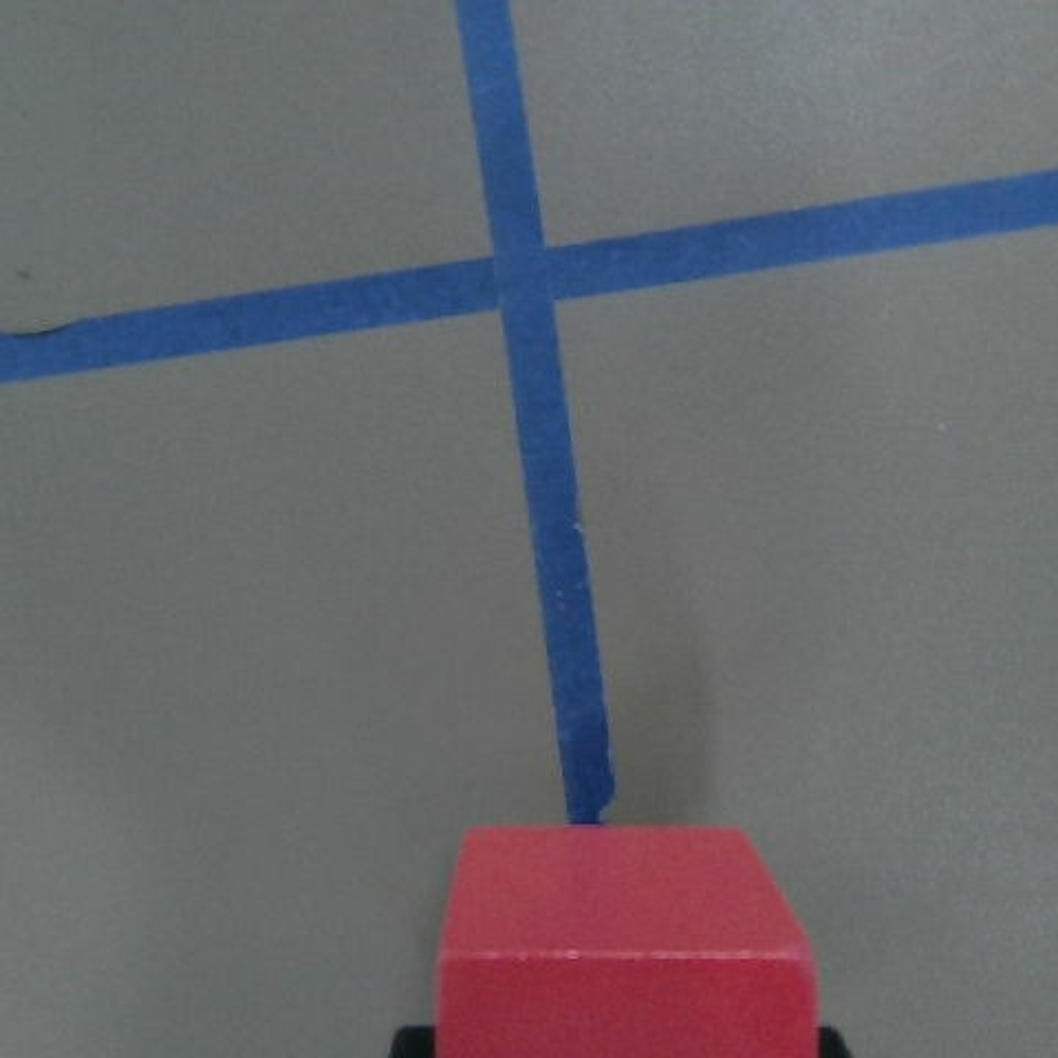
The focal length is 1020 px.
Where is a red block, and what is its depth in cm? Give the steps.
Position in the image: (596, 942)
Edges: (441, 942), (807, 942)
Size in the image = 807 - 441 = 366 px
Physical size ~ 4.8 cm
Depth = focal length * physical size / size in the image = 1020 * 4.8 / 366 = 13.4 cm
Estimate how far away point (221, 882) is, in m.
0.20
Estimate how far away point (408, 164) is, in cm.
19.5
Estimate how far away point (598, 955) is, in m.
0.13
